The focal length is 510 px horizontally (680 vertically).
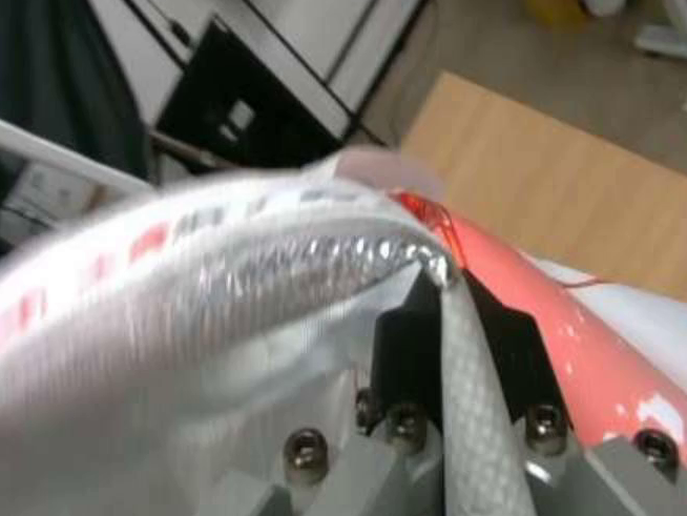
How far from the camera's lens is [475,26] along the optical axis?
89.08 inches

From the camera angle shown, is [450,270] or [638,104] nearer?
[450,270]

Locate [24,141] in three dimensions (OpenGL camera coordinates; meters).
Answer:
(-0.592, 0.162, -1.033)

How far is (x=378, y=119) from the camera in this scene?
2.69 metres

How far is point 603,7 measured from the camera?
1.60 m

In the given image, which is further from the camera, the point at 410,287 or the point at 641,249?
the point at 641,249

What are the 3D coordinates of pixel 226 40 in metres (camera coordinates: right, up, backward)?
(-0.538, 0.763, -2.495)

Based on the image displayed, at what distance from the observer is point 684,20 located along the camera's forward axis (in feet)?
3.90

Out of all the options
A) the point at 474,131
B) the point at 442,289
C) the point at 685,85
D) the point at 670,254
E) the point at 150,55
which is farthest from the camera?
the point at 150,55

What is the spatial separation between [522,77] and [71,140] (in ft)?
4.74

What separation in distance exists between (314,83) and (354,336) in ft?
8.96

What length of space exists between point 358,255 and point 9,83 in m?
1.14

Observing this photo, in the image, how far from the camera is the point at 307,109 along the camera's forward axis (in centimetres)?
272.5

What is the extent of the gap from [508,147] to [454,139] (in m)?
0.11

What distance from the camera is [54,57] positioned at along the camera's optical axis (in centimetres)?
108.8

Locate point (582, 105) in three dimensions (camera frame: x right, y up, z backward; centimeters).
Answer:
(74.5, 35.6, -151.9)

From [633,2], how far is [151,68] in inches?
78.65

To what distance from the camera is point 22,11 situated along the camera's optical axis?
1071mm

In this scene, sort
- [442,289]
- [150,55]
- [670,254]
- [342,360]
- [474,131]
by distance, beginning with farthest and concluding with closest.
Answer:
[150,55]
[474,131]
[670,254]
[342,360]
[442,289]

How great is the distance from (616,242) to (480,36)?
1.99 metres

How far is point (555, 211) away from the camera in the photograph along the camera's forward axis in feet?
1.43

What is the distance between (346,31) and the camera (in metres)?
2.77

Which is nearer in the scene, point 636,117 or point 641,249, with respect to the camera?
point 641,249
